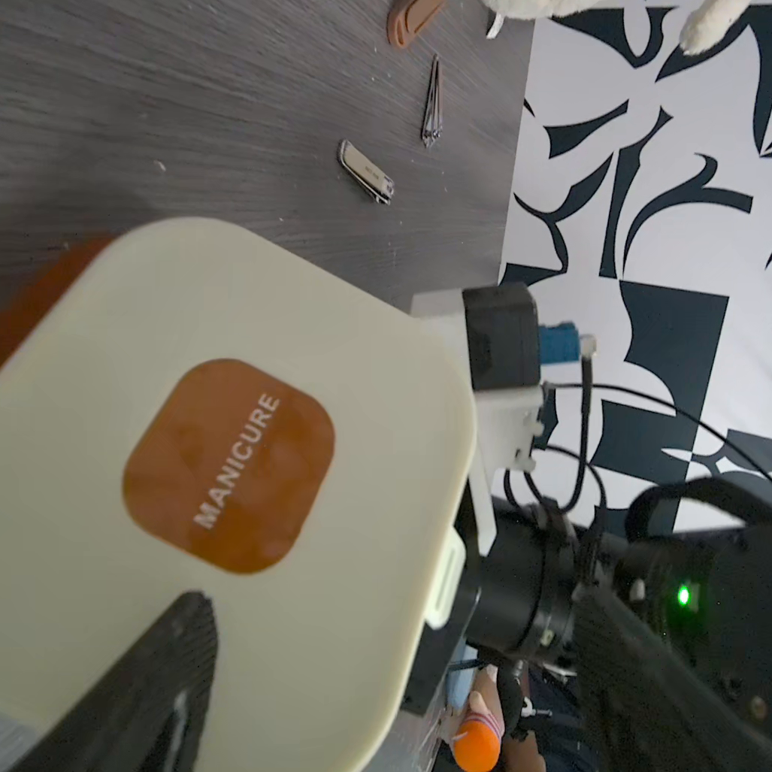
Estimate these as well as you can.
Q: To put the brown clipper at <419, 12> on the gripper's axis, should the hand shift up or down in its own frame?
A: Up.
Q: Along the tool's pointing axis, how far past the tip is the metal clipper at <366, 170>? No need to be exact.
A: ~0.23 meters.
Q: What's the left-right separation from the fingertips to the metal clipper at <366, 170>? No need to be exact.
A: Left by 0.01 meters.
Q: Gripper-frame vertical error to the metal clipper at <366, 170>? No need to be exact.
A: Up by 0.04 meters.
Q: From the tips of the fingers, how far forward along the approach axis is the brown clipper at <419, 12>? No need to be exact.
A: ~0.29 meters.
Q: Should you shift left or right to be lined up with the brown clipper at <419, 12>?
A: Right.
